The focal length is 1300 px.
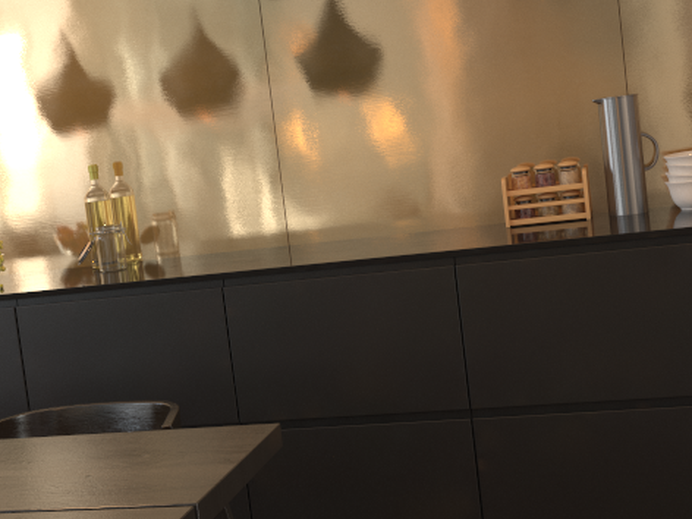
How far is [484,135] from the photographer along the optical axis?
4043 mm

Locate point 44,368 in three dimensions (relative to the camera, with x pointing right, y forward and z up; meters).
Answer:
(-0.86, 3.65, -0.31)

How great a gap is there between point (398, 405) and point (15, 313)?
44.3 inches

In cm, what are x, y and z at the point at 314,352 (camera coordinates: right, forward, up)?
(-9, 349, -25)

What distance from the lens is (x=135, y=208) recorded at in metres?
4.29

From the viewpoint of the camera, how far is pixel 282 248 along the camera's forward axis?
411 centimetres

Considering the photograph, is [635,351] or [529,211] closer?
[635,351]

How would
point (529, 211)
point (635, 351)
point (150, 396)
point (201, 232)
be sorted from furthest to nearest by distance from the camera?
point (201, 232) → point (529, 211) → point (150, 396) → point (635, 351)

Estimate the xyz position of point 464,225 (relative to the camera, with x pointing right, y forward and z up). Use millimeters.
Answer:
(360, 4088, 106)

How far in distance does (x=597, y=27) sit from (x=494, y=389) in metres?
1.20

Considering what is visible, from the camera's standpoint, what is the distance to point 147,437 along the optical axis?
98.4 inches

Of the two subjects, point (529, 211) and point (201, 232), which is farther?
point (201, 232)

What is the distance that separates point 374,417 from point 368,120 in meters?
1.05

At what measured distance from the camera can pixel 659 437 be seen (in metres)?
3.35

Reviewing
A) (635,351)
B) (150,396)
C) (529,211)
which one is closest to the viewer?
(635,351)

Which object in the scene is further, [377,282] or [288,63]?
[288,63]

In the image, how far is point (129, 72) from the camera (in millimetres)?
4236

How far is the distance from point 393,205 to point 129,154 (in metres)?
0.90

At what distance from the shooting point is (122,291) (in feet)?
11.8

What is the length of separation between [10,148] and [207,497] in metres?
2.60

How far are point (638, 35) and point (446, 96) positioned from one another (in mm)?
577

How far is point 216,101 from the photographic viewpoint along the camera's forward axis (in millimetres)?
4194

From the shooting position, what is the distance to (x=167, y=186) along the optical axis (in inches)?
168
